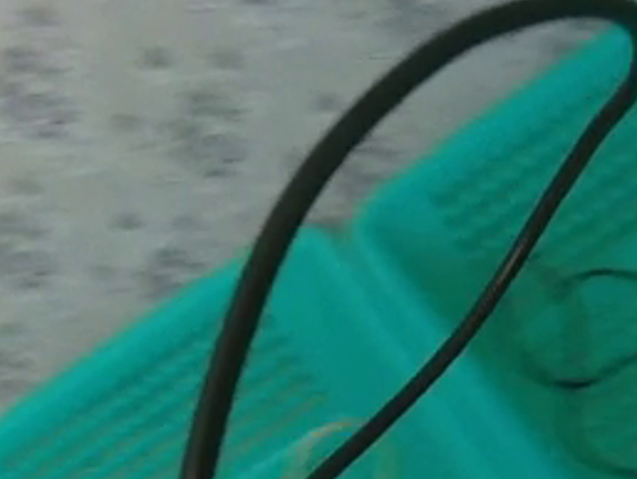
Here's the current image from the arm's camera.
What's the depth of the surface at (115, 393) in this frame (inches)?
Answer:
19.5 inches
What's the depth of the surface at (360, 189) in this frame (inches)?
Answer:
20.4 inches
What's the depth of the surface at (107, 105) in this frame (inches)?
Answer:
18.2 inches
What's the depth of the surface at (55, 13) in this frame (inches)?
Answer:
17.1 inches
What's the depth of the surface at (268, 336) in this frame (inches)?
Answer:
19.9 inches
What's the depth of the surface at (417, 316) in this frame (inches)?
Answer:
16.0 inches
